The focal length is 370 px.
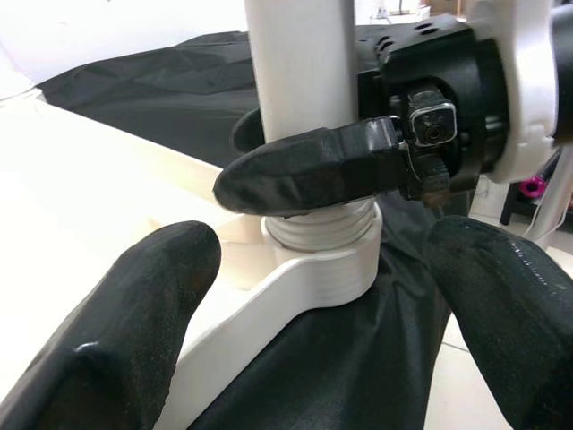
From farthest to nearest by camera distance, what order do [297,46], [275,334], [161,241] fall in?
[275,334] > [297,46] > [161,241]

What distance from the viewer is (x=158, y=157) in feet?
0.788

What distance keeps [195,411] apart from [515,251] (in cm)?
11.8

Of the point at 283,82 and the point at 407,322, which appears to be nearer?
the point at 283,82

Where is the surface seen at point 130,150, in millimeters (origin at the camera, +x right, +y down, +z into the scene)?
(-114, -44, 257)

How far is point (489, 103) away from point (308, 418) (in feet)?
0.408

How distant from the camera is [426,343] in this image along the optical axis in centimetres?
17.7

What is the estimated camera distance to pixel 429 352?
176mm

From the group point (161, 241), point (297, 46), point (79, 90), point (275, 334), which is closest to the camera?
point (161, 241)

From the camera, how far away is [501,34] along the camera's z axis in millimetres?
103

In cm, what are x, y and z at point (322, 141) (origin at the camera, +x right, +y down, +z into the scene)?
(1.0, -2.2, 11.4)

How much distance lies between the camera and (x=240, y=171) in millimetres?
128

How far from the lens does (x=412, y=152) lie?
4.56 inches

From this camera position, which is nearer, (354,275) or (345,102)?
(345,102)

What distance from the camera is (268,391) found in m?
0.142

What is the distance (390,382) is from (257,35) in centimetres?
15.1

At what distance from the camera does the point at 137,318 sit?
0.061m

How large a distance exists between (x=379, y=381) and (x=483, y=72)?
12.6 centimetres

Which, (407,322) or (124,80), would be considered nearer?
(407,322)

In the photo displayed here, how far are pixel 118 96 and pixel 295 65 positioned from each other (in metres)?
0.393

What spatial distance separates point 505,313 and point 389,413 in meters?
0.103

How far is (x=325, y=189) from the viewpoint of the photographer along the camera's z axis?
116 millimetres

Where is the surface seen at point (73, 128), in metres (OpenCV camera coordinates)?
(-0.183, -0.071, 0.303)
